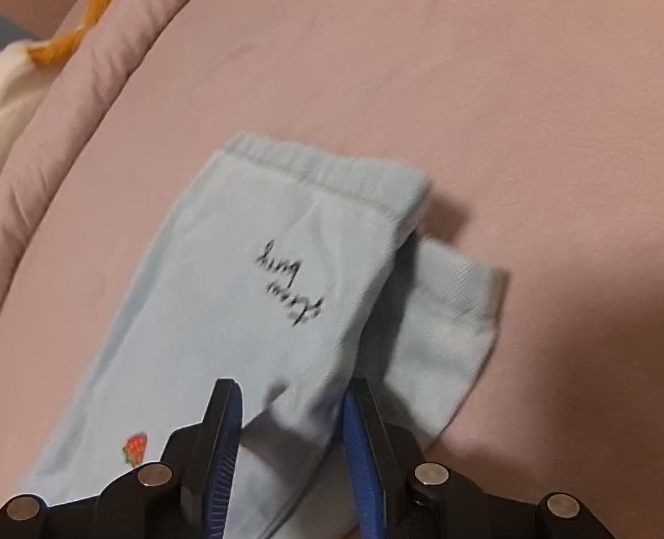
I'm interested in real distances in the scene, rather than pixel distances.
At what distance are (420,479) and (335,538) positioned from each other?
0.157ft

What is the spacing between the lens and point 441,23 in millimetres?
153

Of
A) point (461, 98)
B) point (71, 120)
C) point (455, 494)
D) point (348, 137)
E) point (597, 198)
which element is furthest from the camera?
point (71, 120)

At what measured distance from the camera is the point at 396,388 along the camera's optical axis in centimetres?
11.3

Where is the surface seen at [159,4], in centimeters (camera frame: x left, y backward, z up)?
(19.6, -42.6, 31.5)

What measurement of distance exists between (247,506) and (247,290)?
0.07 m

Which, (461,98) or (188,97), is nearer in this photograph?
(461,98)

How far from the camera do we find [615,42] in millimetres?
100

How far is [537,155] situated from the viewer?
0.11 m

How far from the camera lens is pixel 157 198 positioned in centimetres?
22.9

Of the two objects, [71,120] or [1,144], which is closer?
[71,120]

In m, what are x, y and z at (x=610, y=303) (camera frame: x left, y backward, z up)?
(-0.063, -0.086, -0.007)

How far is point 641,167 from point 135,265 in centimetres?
21.8

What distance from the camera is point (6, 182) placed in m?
0.44

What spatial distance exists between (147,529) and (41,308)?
1.129ft

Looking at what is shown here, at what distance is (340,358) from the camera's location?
4.32 inches

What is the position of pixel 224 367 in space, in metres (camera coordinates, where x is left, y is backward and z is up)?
(0.035, -0.139, -0.032)

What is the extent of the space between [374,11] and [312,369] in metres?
0.16

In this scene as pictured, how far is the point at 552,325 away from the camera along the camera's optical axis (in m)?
0.09

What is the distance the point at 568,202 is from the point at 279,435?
0.318 ft

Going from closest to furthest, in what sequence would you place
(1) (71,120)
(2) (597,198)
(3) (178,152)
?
1. (2) (597,198)
2. (3) (178,152)
3. (1) (71,120)

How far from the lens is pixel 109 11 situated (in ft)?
1.54

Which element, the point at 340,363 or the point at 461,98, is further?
the point at 461,98
